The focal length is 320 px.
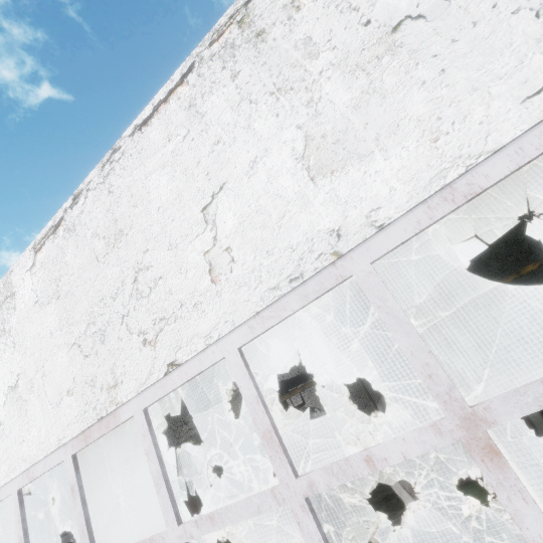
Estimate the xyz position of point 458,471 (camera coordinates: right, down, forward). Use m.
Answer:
(4.10, 4.41, 7.34)

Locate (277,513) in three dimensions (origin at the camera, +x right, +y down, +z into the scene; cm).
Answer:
(14, 697, 930)

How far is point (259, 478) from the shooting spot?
10.6 meters

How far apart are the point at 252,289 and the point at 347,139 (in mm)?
1379

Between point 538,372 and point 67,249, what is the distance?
9.82 meters

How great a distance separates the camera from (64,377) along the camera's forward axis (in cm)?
376

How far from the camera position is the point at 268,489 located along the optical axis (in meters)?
2.48

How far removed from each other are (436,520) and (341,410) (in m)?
13.4

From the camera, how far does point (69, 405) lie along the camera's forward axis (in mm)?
3651

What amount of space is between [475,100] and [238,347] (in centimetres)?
241

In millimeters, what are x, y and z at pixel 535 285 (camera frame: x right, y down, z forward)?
(12894, 662, 16489)

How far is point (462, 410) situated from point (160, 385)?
250cm

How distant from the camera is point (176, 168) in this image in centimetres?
330

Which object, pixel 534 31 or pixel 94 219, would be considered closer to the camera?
pixel 534 31

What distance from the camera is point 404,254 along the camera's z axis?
1184 cm

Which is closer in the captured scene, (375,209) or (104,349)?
(375,209)

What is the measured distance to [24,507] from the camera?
398 cm

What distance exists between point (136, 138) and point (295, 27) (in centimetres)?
206

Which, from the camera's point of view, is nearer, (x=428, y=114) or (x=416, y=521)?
(x=428, y=114)

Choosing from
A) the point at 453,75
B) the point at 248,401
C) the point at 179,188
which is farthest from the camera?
the point at 179,188

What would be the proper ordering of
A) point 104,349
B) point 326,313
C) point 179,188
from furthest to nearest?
point 326,313
point 104,349
point 179,188

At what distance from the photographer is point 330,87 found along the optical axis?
2.59m

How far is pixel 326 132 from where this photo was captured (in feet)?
8.39
